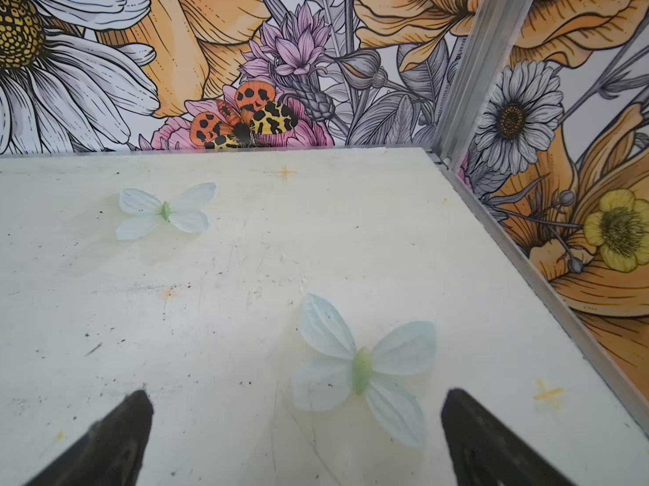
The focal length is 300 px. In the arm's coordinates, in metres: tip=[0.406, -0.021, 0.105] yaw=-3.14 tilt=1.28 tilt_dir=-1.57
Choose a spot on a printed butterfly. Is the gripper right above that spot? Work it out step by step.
Printed butterfly: pixel (231, 129)
Spot straight below the gripper: (291, 473)
Offset right in the image ≈ -0.090 m
Offset up in the image ≈ 0.371 m
Image right, in the arm's axes = (cos(yaw), sin(yaw)) = (cos(-3.14), sin(-3.14)) = (-1.000, -0.002)
Image up, in the arm's axes = (-sin(yaw), cos(yaw)) = (0.002, -1.000)
Move = offset right * image right + offset up * image up = -0.090 * (-1.000, -0.002) + 0.371 * (0.002, -1.000) = (0.091, -0.371) m
New position = tip + move = (0.406, -0.021) + (0.091, -0.371) = (0.497, -0.392) m
Length of the move = sqrt(0.091^2 + (-0.371)^2) = 0.382 m
Lined up (within 0.02 m)? 0.382 >= 0.02, so no
